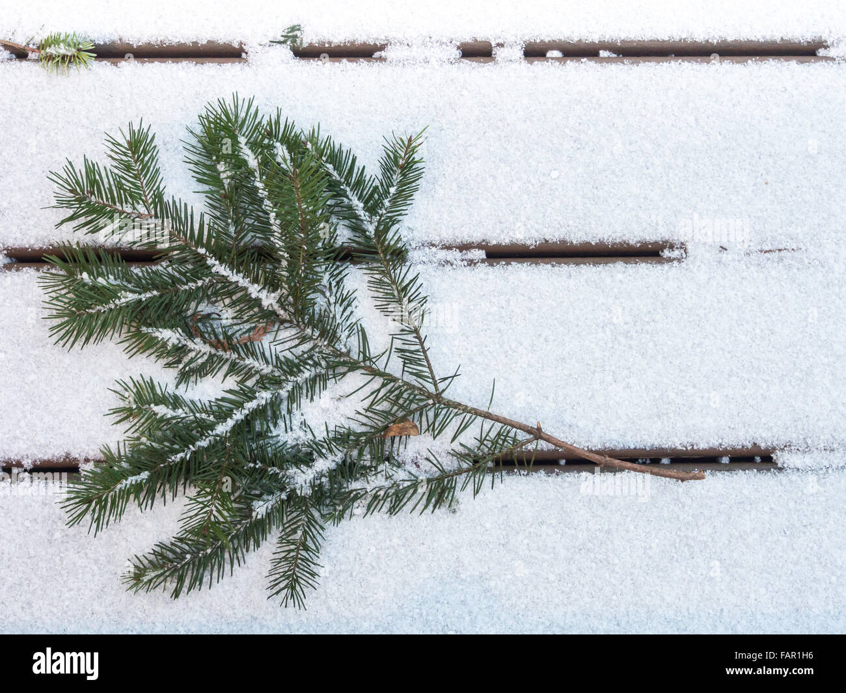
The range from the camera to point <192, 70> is 0.538 m.
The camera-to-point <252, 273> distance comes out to 0.495 m.
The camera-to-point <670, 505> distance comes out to 0.527 m.
